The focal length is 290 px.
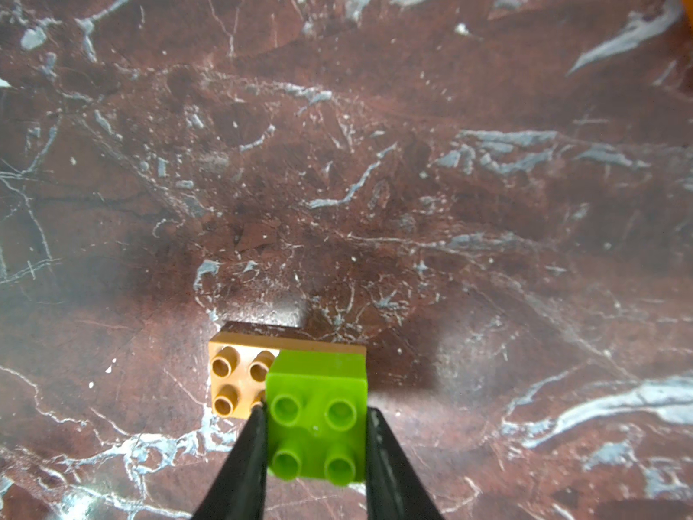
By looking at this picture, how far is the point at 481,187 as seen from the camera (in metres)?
0.10

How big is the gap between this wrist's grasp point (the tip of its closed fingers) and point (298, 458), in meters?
0.01

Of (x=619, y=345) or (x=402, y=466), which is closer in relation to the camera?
(x=402, y=466)

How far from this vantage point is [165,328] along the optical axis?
0.13 meters

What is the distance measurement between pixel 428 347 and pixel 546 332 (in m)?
0.04

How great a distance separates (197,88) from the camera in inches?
4.14

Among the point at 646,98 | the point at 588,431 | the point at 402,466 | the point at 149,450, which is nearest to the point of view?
the point at 402,466

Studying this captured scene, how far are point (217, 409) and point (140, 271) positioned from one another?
66 millimetres

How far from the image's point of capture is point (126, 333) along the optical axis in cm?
12.9

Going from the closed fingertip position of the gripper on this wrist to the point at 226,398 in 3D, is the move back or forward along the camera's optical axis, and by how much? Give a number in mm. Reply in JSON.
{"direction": "forward", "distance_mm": 18}

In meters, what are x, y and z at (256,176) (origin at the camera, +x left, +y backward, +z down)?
(0.036, -0.110, -0.030)

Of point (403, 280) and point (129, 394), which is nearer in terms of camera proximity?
point (403, 280)

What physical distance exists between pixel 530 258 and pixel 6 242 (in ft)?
0.76

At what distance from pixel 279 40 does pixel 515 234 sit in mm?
104

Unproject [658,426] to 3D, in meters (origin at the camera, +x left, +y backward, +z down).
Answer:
(-0.107, -0.115, 0.054)

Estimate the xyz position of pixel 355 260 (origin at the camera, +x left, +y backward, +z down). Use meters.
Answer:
(-0.003, -0.113, 0.000)

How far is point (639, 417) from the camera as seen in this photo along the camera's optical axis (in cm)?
11.5

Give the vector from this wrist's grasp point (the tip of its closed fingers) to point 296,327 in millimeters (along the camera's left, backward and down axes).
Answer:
(11, -25, -23)

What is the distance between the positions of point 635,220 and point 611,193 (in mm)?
11

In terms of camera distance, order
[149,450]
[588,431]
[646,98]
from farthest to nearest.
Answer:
[149,450]
[588,431]
[646,98]

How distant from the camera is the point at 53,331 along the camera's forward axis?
132 mm

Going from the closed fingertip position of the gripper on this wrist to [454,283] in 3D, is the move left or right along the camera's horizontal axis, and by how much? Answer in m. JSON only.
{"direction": "right", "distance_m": 0.049}

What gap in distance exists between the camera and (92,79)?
0.11 meters

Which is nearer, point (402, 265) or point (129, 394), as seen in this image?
point (402, 265)

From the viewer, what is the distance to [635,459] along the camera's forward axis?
4.65 inches

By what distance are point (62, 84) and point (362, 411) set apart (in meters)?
0.17

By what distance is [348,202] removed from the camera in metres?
0.11
